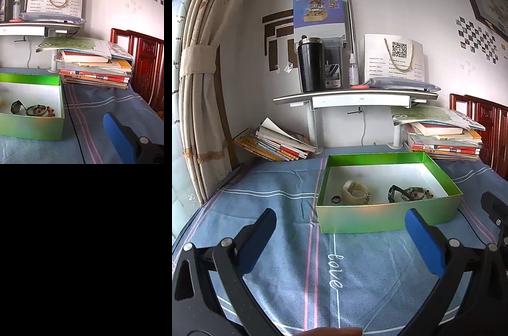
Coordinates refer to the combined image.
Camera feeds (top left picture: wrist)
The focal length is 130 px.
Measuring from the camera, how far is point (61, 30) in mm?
394

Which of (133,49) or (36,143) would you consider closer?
(36,143)

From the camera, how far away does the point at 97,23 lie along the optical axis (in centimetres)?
67.5

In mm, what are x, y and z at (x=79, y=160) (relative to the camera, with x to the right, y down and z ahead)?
(4, 162, 236)

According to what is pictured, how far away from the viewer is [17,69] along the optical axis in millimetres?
619

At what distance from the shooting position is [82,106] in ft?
1.352

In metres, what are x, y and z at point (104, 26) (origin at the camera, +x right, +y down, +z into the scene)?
(0.140, -0.311, 0.694)

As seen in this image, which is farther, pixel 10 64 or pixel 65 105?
pixel 10 64

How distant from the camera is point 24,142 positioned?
9.70 inches

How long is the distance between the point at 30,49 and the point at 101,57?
39.0 cm

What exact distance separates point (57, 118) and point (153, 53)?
0.880 metres

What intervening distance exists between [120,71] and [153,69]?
0.552 metres

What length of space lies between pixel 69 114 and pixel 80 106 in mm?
50

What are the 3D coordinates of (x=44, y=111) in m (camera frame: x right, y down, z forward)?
(-0.103, 0.083, 0.343)

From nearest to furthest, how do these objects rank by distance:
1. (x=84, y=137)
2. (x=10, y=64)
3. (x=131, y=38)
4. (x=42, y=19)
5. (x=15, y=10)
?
(x=84, y=137), (x=42, y=19), (x=15, y=10), (x=10, y=64), (x=131, y=38)

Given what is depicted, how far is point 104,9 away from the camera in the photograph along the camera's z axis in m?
0.652

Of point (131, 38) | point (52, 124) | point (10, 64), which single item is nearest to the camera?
point (52, 124)

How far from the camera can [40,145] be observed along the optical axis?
0.250m

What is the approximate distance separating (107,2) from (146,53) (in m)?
0.432

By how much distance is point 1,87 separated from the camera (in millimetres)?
387

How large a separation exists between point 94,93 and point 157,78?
74.1 cm

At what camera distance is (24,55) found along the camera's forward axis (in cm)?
64.0
